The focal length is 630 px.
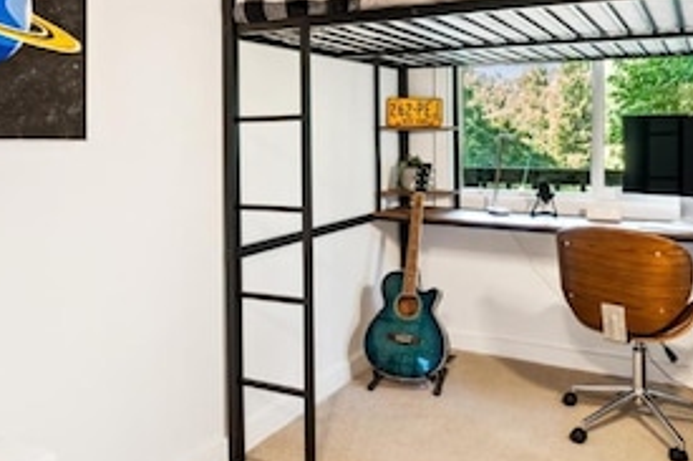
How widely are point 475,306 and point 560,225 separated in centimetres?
82

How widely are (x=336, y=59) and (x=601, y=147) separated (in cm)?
150

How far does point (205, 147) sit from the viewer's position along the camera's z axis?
235 cm

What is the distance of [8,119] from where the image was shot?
173 cm

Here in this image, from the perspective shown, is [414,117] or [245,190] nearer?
[245,190]

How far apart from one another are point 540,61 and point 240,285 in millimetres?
2031

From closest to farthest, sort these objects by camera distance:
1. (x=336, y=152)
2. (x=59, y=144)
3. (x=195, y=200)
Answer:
(x=59, y=144), (x=195, y=200), (x=336, y=152)

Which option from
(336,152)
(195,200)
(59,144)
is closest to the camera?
(59,144)

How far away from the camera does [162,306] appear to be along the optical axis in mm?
2277

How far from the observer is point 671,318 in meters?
2.45

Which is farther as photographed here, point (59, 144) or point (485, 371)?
point (485, 371)

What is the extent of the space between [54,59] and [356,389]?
213 cm

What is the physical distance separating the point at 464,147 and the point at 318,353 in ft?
4.76

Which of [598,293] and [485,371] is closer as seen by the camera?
[598,293]

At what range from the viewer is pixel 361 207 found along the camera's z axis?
3.44 meters

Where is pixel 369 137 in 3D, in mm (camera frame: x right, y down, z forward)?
(144, -535, 3473)

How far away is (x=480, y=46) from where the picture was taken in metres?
2.90

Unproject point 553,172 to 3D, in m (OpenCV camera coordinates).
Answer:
(1.18, -0.34, 3.44)

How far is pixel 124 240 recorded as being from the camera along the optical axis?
2.12 metres

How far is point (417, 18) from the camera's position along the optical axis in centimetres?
206

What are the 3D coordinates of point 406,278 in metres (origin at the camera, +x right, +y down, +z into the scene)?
(0.32, 0.22, 3.23)

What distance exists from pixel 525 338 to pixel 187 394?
192 cm

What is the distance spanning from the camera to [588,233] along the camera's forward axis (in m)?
2.54
